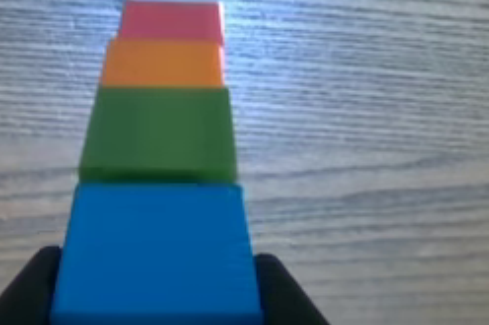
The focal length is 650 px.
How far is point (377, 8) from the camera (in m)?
0.199
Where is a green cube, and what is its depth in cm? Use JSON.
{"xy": [158, 130], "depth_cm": 10.7}
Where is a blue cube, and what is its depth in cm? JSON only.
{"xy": [154, 304], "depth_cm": 7.6}
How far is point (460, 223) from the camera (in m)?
0.238
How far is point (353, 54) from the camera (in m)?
0.206
